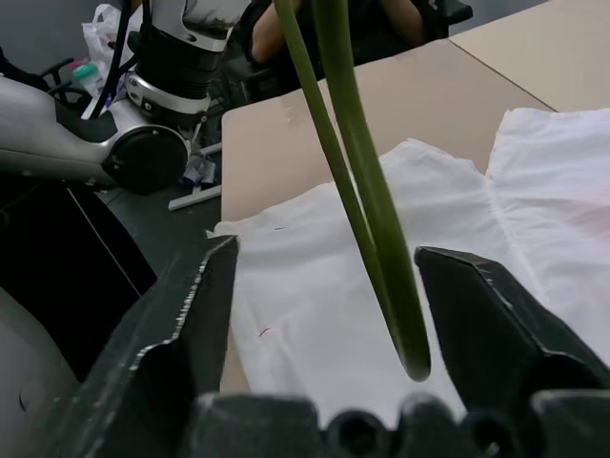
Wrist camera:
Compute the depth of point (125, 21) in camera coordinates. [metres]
Estimated at 0.279 m.
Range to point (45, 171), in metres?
The camera is 0.282 m from point (45, 171).
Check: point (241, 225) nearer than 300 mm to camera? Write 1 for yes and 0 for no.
0
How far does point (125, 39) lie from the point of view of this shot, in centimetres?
It's about 30.1 cm away.
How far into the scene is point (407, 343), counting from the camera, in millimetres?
89 mm, roughly.
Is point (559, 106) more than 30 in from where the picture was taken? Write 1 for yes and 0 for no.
0
